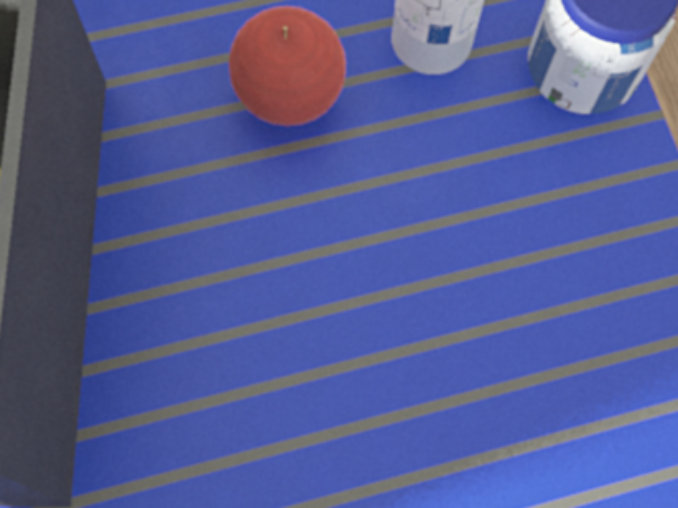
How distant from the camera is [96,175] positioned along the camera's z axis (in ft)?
2.291

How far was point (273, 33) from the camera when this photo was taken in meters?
0.662

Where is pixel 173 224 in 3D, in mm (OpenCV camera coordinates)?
(-113, -20, 694)

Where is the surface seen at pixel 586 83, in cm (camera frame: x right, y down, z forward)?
(16.9, -11.7, 68.5)

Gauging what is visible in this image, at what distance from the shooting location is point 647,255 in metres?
0.692

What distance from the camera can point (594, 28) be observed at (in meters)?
0.636

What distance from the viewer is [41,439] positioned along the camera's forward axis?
56.3 centimetres

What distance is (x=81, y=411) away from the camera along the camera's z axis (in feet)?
2.126

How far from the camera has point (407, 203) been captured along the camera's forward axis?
70.2 centimetres

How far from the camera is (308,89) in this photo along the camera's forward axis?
26.20 inches

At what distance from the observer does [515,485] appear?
2.085 feet

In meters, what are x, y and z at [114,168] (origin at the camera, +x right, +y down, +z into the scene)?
(-0.157, -0.060, 0.708)
